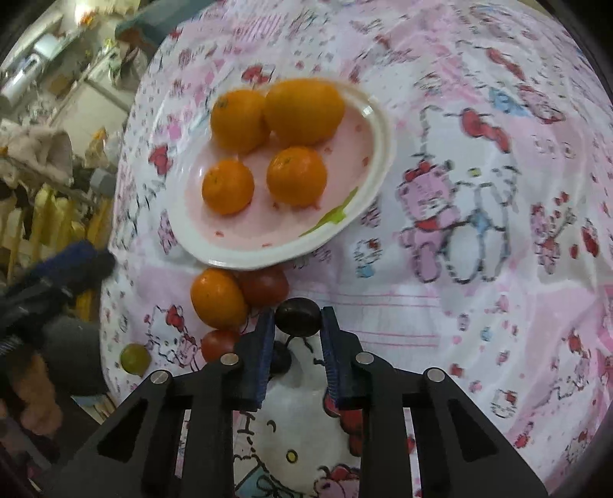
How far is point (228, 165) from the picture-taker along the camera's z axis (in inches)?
6.71

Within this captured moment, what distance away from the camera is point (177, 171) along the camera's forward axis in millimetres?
202

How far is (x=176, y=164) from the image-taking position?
227 mm

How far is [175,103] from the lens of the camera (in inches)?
10.03

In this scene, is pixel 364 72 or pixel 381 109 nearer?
pixel 381 109

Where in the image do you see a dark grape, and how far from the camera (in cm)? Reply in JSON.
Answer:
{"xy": [298, 317], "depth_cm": 11.5}

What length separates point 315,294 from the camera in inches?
5.84

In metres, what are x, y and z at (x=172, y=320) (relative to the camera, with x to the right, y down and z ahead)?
(-0.110, 0.058, 0.183)

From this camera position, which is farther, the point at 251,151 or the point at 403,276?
the point at 251,151

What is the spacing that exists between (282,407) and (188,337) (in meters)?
0.10

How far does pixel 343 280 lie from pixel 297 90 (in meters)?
0.14

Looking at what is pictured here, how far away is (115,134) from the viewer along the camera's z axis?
127.9 centimetres

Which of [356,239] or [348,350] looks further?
[356,239]

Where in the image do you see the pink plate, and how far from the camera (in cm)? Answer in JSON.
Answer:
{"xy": [376, 161], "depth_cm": 14.0}

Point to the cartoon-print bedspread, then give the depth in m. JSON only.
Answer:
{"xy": [479, 134], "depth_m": 0.117}

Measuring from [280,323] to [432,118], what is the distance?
0.595ft

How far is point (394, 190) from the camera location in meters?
0.14

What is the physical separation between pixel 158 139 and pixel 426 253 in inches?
12.17

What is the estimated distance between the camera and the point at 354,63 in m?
0.18

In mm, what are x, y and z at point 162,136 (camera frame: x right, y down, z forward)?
(-170, -149, 236)
